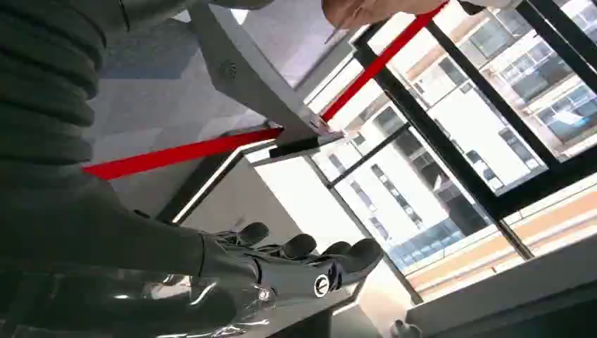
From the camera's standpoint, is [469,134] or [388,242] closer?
[469,134]

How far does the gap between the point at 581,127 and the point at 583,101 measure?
0.735 ft

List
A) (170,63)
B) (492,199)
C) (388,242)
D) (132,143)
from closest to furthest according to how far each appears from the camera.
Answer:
1. (170,63)
2. (132,143)
3. (492,199)
4. (388,242)

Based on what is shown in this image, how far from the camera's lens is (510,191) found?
2.957 m

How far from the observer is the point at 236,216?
3.373 meters

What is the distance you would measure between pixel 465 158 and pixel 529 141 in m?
0.557

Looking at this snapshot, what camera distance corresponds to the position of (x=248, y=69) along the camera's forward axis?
4.043 ft

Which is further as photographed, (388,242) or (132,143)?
(388,242)

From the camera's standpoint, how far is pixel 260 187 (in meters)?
3.156

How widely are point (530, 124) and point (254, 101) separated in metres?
2.840

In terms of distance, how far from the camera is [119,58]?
154.3 centimetres

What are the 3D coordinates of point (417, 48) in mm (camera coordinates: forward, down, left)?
(3222, -1310, -1255)

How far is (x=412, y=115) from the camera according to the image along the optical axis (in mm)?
3237

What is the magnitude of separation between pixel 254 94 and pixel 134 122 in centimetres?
127.2

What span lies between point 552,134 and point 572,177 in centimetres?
42.1

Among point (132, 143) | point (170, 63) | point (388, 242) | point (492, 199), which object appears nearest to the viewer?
point (170, 63)

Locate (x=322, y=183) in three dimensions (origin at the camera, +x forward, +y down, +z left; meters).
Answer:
(3.925, 0.156, -0.304)

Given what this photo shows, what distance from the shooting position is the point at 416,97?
10.856ft

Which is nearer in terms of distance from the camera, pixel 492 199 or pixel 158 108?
pixel 158 108

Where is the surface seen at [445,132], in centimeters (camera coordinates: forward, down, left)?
(322.1, -41.7, -155.2)

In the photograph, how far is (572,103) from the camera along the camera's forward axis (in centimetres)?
265.2

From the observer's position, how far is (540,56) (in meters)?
2.708

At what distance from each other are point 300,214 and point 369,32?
2086mm
